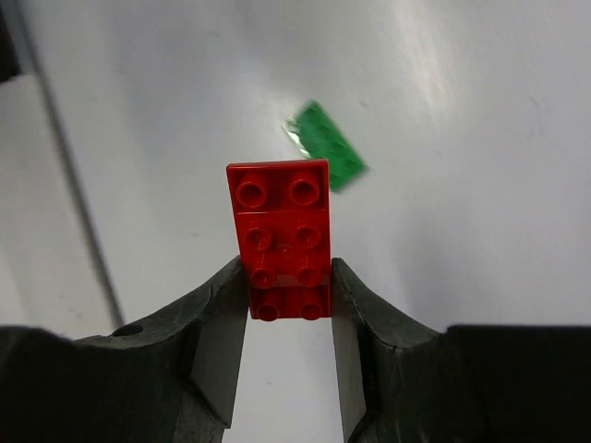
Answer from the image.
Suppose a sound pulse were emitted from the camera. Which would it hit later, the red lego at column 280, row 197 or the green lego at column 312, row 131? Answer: the green lego
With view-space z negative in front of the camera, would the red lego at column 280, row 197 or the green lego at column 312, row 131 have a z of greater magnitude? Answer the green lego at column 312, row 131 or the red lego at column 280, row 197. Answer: the green lego
